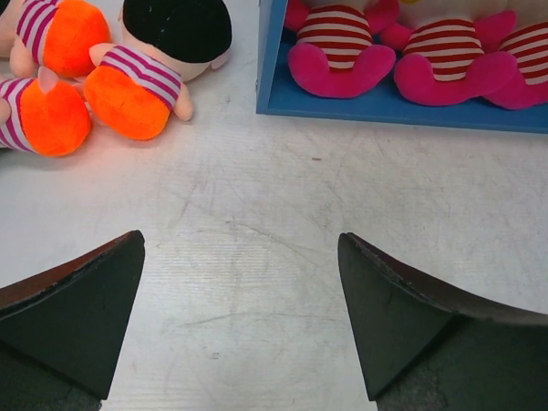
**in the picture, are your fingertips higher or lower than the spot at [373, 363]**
The fingertips are higher in the picture.

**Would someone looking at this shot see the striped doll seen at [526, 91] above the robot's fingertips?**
Yes.

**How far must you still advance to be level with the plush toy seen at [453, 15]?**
Along the tool axis, the plush toy seen at [453, 15] sits beyond the tool tip by 304 millimetres.

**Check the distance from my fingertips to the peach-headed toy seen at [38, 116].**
Straight-line range from the fingertips to the peach-headed toy seen at [38, 116]: 265 millimetres.

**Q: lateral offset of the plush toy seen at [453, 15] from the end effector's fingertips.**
I need to move sideways to line up with the plush toy seen at [453, 15], and the move is 209 millimetres to the right.

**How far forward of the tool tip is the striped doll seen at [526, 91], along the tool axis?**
Along the tool axis, the striped doll seen at [526, 91] sits beyond the tool tip by 260 millimetres.

